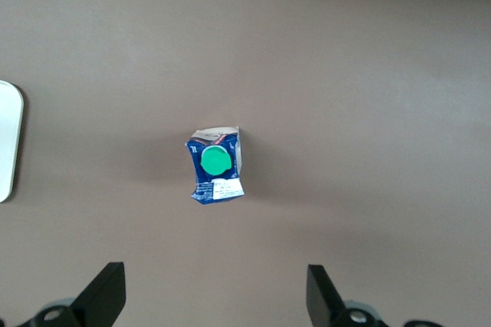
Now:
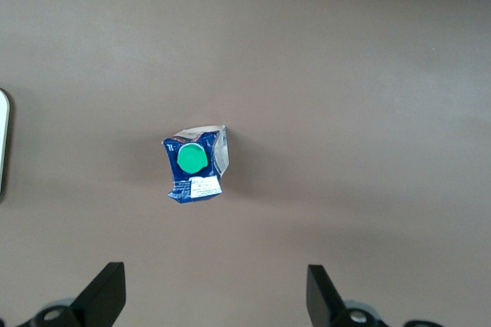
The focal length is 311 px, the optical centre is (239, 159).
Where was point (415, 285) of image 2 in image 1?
[420, 285]
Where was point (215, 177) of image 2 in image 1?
[238, 179]
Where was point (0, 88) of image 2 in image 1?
[14, 85]
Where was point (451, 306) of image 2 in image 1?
[454, 307]
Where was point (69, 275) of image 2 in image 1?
[79, 272]
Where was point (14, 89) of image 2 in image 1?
[29, 86]
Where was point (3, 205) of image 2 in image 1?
[14, 202]
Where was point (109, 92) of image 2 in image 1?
[124, 91]
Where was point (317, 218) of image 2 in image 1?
[327, 219]
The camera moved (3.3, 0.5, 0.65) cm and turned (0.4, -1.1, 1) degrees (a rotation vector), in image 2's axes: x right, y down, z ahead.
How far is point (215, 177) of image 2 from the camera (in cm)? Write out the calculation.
In image 1: (238, 179)
Lens distortion: small
Without the rotation = (238, 179) rotated by (-0.4, 1.1, -1) degrees = (244, 181)
Shift in x = 244 - 215 = 29 px
Pixels from centre = 244 - 239 = 5 px
Depth = (focal length · move right - pixels from centre · move ahead) / shift = (311 · 3.3 - 5 · 0.65) / 29 = (1026.3 - 3.25) / 29 = 1023.05 / 29 = 35.3 cm
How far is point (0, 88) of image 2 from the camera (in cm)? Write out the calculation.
In image 1: (14, 85)
Lens distortion: small
Without the rotation = (14, 85) rotated by (-0.4, 1.1, -1) degrees = (22, 92)
Shift in x = 22 - 0 = 22 px
Pixels from centre = 22 - 239 = -217 px
Depth = (focal length · move right - pixels from centre · move ahead) / shift = (311 · 3.3 - (-217) · 0.65) / 22 = (1026.3 - (-141.05)) / 22 = 1167.35 / 22 = 53.1 cm
